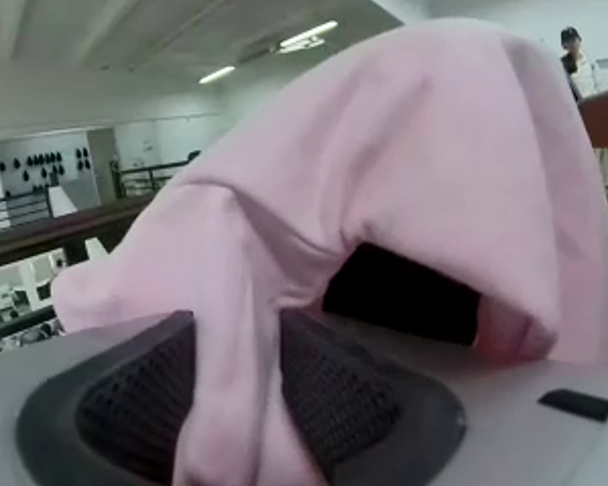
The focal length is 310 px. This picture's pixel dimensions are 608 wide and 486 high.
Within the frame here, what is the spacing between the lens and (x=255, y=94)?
6.377 meters

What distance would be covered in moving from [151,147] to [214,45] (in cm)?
281.3

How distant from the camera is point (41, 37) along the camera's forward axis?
10.967ft

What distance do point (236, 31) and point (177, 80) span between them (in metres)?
2.030

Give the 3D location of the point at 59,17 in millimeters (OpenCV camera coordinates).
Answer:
(-3867, -3510, 3018)

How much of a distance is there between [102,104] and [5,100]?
2176mm

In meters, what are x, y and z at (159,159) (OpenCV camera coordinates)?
(-3.307, -1.844, 6.336)

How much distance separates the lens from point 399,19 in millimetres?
2932

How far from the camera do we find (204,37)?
509.6cm

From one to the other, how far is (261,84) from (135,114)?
3.159 m

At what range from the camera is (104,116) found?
5.569 m

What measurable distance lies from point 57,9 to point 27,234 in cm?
512.3

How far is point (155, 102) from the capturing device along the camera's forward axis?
20.129ft

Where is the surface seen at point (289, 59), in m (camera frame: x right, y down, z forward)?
(-0.178, -3.908, 5.848)

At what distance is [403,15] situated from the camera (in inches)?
122.26

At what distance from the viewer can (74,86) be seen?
4.817m

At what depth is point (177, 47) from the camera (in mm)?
5177
